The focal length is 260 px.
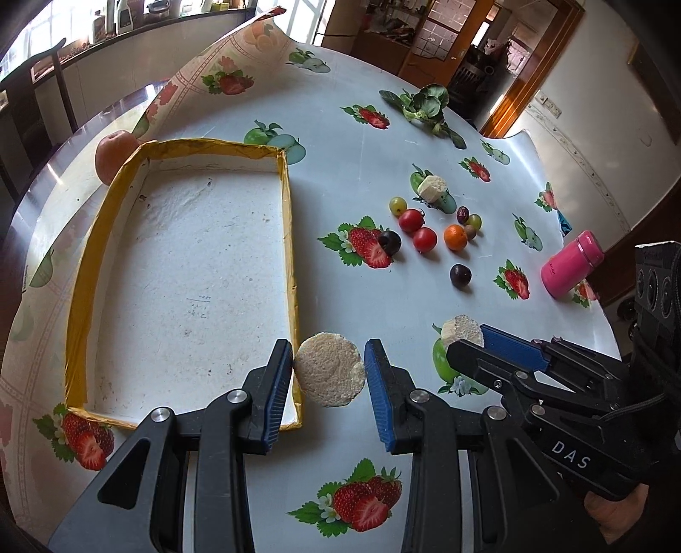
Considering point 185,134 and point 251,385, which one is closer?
point 251,385

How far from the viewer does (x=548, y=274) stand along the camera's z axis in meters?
0.344

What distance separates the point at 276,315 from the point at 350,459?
140mm

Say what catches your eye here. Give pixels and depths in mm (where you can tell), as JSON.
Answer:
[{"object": "pink bottle", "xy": [572, 262]}, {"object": "yellow-rimmed tray", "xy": [289, 238], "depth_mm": 223}, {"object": "apple", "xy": [113, 152]}, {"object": "pale round slice", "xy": [330, 369], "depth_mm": 118}]

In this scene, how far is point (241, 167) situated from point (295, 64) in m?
0.299

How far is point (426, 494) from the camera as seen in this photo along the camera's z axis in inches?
1.64

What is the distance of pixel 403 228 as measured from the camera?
0.315 meters

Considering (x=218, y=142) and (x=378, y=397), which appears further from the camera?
(x=218, y=142)

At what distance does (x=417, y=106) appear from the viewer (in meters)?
0.441

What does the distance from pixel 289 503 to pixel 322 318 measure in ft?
0.552

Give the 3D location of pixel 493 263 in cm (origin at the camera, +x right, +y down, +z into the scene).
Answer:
(25.5, -2.5, 34.2)

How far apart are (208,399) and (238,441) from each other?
13.6 cm

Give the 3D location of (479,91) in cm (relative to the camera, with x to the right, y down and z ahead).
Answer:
(174.3, -214.4, 202.7)

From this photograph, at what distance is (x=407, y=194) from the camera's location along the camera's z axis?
14.15 inches

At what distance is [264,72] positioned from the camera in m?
0.360

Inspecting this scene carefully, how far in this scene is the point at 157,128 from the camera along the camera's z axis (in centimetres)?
28.7

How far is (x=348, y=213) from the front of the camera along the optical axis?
0.311 metres

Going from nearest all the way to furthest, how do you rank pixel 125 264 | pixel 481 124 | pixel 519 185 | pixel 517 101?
pixel 125 264, pixel 519 185, pixel 517 101, pixel 481 124
